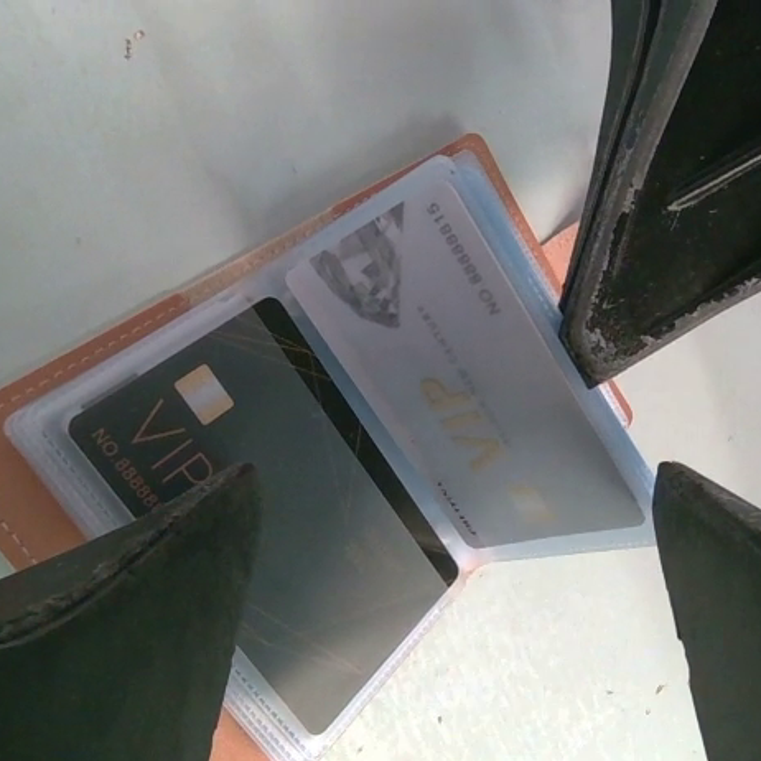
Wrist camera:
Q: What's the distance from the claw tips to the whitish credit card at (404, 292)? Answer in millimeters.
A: 42
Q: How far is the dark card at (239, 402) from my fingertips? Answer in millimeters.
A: 50
